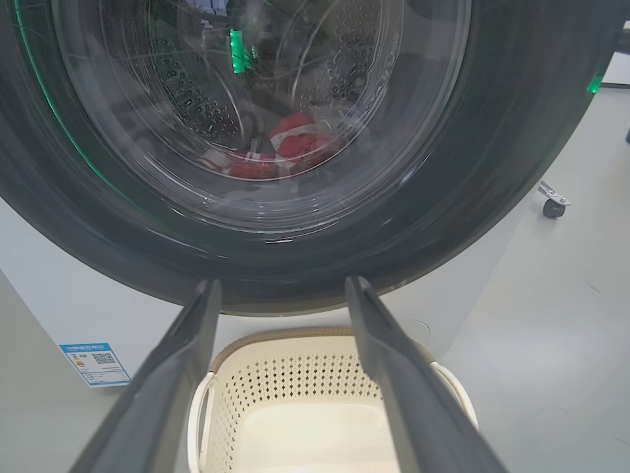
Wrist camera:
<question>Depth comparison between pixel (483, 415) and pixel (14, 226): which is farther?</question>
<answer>pixel (483, 415)</answer>
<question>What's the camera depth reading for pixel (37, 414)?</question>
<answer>14 inches</answer>
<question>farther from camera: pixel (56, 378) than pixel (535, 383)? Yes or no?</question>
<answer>no</answer>
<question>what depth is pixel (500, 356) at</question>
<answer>28 inches</answer>
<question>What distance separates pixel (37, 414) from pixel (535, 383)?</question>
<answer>34 inches</answer>
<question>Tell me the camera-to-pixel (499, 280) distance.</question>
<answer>36 inches</answer>
